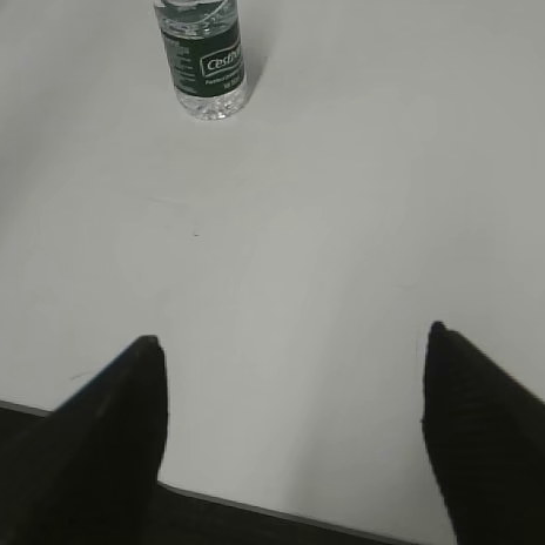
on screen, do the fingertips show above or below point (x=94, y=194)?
The fingertips appear below point (x=94, y=194) in the picture.
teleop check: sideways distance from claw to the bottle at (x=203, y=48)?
Roughly 2.4in to the left.
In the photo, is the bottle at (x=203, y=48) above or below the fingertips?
In the photo, the bottle at (x=203, y=48) is above the fingertips.
